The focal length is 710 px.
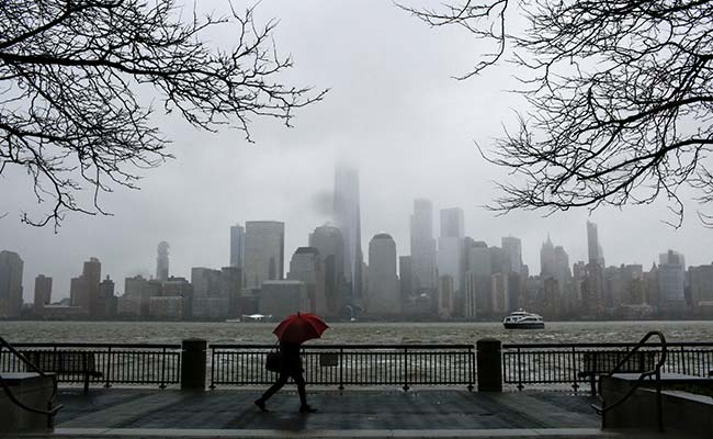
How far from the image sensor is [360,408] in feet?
44.8

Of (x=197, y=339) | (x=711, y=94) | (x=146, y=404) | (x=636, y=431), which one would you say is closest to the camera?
(x=636, y=431)

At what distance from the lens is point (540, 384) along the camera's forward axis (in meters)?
20.7

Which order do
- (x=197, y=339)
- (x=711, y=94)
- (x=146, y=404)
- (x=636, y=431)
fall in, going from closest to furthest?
1. (x=636, y=431)
2. (x=711, y=94)
3. (x=146, y=404)
4. (x=197, y=339)

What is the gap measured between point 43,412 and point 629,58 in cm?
976

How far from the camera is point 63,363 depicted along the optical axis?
16969 millimetres

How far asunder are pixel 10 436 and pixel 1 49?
5.31 m

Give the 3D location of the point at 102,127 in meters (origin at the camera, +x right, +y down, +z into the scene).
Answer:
(-3.70, -1.33, 10.35)

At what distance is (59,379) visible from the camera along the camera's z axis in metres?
20.3

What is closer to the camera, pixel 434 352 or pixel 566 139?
pixel 566 139

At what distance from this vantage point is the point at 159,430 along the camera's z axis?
971 centimetres

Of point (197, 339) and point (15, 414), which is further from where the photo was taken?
point (197, 339)

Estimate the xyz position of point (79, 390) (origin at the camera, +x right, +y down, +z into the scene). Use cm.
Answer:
(-684, 421, 1755)

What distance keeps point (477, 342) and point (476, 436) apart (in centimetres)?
790

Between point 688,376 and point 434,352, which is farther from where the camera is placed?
point 434,352

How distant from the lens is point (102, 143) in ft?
34.6

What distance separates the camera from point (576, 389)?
1758 centimetres

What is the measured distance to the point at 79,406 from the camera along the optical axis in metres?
14.1

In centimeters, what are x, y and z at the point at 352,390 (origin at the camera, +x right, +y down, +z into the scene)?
(-10, 423, 1759)

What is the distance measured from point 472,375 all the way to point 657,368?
9.57m

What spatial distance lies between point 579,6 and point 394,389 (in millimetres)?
11484

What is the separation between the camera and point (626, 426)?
1006cm

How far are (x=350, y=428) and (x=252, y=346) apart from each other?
32.2 ft
